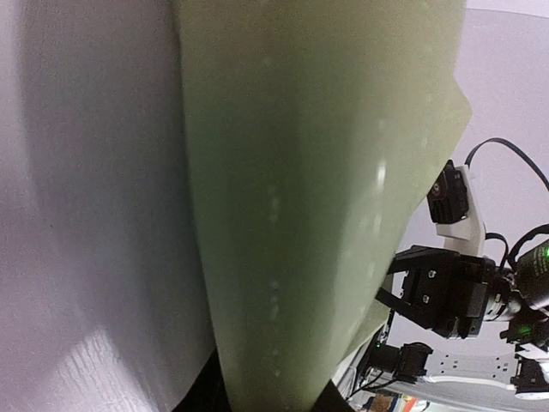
[request] For this image, determine the depth of point (66, 401). A rough figure will do.
[reply] The depth is 72 mm.
[request] I want to know how far point (41, 269) is from the camera. A rough figure will do.
[reply] About 67 mm.
[request] Can you tell me which is farther away, point (163, 27) or point (477, 84)?
[reply] My answer is point (477, 84).
[request] From the camera's point of view, is point (80, 72) or point (454, 184) farther away?
[reply] Looks like point (454, 184).
[request] I need the actual distance from point (80, 72) to point (163, 27), not the on-screen one. A rough figure will do.
[reply] Around 36 mm.
